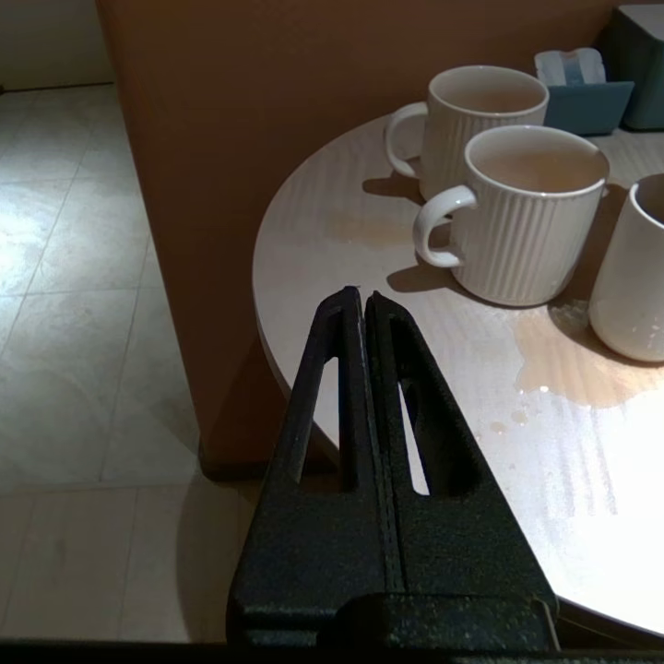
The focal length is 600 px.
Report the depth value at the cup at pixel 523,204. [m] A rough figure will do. 0.38 meters.
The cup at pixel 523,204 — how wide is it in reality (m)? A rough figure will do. 0.09 meters.
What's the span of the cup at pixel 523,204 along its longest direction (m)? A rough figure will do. 0.13 meters.
